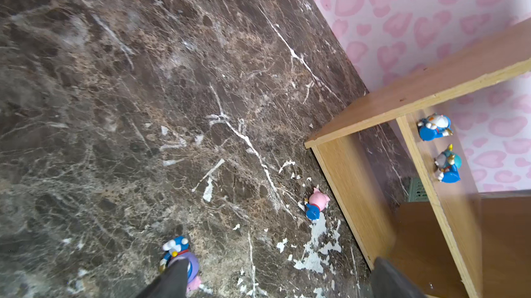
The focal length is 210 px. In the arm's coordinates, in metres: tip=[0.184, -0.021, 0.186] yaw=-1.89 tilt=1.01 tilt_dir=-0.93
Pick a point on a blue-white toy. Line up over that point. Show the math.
Blue-white toy: pixel (176, 249)
Where the gripper would land: (176, 243)
Gap right in the picture ≈ 0.002 m
Gap up in the picture ≈ -0.006 m
Picture right, in the arm's axes = (cos(yaw), sin(yaw)) = (cos(-1.89), sin(-1.89)) = (-0.314, -0.949)
Picture up, in the arm's axes = (-sin(yaw), cos(yaw)) = (0.949, -0.314)
Move = gap right × picture right + gap up × picture up = 0.002 × (-0.314, -0.949) + (-0.006) × (0.949, -0.314) = (-0.006, 0.000) m
New position = tip + move = (0.184, -0.021) + (-0.006, 0.000) = (0.178, -0.021) m
Length of the move = √((-0.006)² + 0.000²) = 0.006 m
Lined up to begin with (within 0.02 m)? 0.006 < 0.02, so yes
